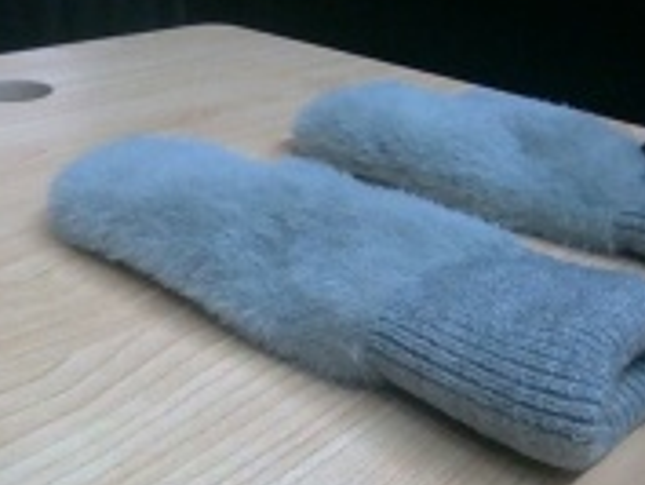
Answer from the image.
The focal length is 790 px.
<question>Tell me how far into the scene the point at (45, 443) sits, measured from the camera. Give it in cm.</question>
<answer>19.1 cm</answer>
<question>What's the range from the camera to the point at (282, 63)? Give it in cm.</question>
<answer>56.9 cm</answer>
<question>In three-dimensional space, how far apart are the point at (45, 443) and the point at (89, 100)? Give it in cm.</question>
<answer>30.5 cm</answer>
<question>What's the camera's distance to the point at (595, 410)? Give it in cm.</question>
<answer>18.5 cm</answer>
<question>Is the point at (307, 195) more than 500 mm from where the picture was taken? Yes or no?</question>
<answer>No</answer>
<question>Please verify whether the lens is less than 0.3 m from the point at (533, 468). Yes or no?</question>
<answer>Yes</answer>
